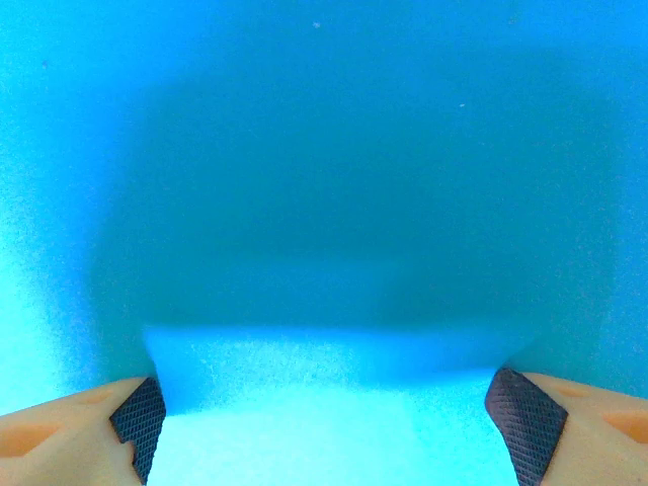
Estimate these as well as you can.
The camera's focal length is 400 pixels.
The depth of the surface at (277, 291) is three inches.
Of the two, the surface at (487, 350) and the surface at (22, 441), the farther is the surface at (487, 350).
distance from the surface at (23, 112) to the surface at (160, 84) is roughly one inch
The vector from the surface at (487, 350) to the surface at (179, 345) has a length of three inches.
In the real scene, the surface at (22, 441) and the surface at (119, 311) are separated by one inch, point to point.
The range from the camera to the surface at (23, 112) is three inches.
